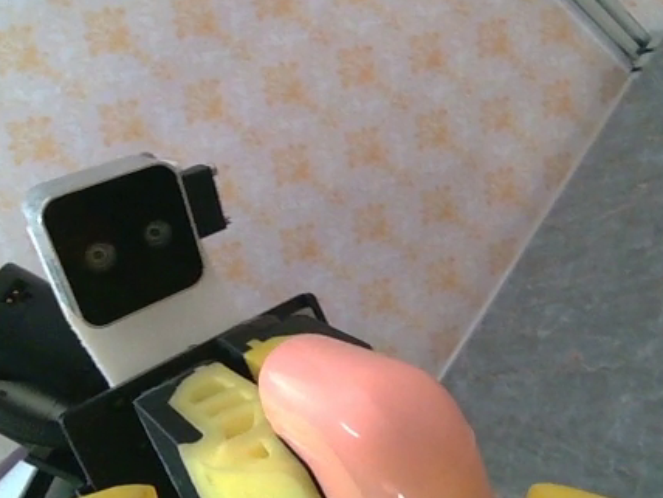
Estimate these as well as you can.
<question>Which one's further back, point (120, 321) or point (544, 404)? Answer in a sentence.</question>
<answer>Point (544, 404) is deeper.</answer>
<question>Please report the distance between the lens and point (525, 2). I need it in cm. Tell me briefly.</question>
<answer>79.4cm from the camera.</answer>
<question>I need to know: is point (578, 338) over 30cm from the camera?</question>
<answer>Yep.</answer>
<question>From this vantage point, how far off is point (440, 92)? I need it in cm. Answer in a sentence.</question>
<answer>It's roughly 77.7cm from the lens.</answer>
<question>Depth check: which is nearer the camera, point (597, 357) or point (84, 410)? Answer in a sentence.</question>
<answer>The nearer one is point (84, 410).</answer>
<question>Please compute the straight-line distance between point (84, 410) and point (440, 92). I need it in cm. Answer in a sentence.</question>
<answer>The distance is about 68.5cm.</answer>
